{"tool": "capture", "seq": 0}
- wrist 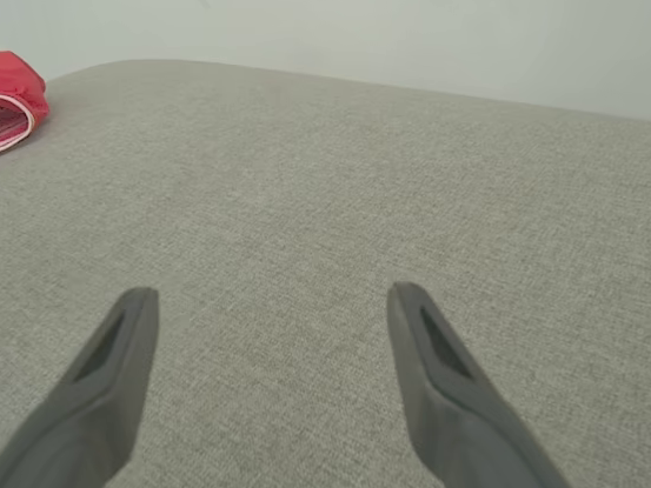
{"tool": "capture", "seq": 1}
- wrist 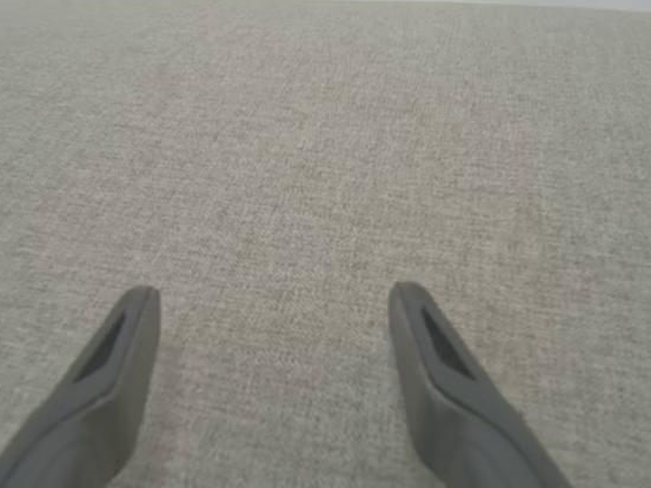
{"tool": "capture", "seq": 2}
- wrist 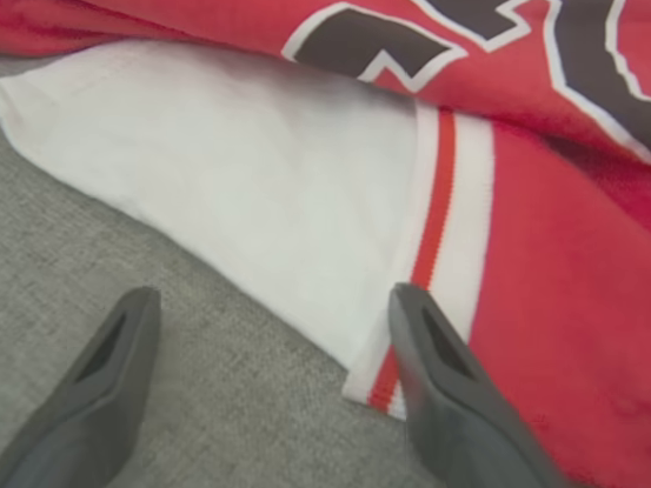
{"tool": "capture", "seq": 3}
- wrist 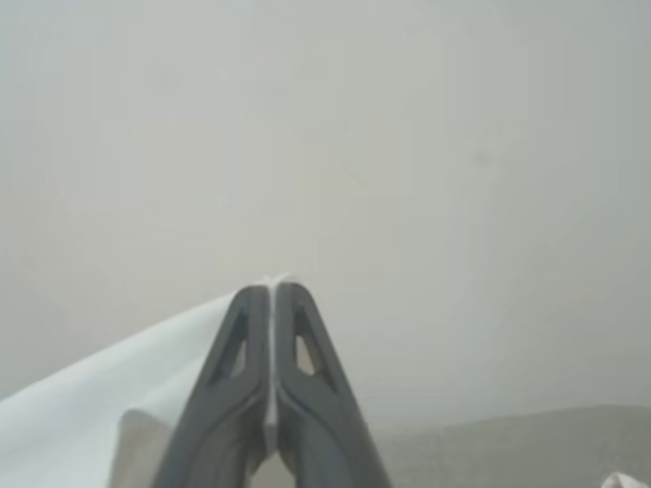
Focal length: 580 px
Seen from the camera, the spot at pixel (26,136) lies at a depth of 55 centimetres.
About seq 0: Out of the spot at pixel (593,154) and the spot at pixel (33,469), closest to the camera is the spot at pixel (33,469).
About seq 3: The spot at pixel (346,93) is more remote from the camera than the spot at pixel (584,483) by 22 centimetres.
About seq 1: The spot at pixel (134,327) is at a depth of 10 centimetres.
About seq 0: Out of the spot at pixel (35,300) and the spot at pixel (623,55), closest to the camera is the spot at pixel (35,300).
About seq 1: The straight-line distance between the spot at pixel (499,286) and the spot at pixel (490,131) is 6 centimetres.
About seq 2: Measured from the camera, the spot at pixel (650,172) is 13 centimetres away.
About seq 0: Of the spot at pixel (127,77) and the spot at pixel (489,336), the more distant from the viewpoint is the spot at pixel (127,77).
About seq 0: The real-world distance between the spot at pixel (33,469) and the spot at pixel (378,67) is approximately 58 centimetres.
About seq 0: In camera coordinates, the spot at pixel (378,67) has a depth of 60 centimetres.
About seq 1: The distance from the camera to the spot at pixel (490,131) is 17 centimetres.
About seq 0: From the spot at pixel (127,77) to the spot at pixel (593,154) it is 37 centimetres.
